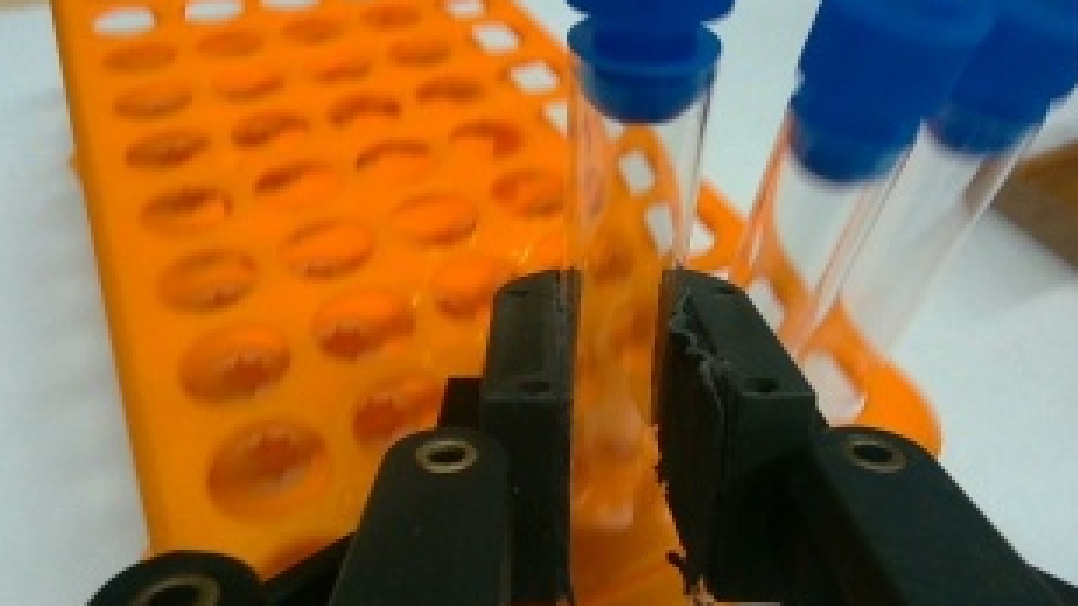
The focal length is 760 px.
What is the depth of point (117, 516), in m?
0.161
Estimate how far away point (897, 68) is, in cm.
7.3
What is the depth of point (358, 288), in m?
0.144
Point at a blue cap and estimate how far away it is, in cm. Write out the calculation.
Pixel: (894, 29)
Opposite edges: (803, 49), (941, 99)
Apparent size = sqrt((941 - 803)^2 + (99 - 49)^2) = 147 px
True size ≈ 1.5 cm
Depth = focal length * true size / apparent size = 760 * 1.5 / 147 = 7.8 cm
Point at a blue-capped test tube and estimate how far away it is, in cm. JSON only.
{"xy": [1055, 8], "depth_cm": 8.5}
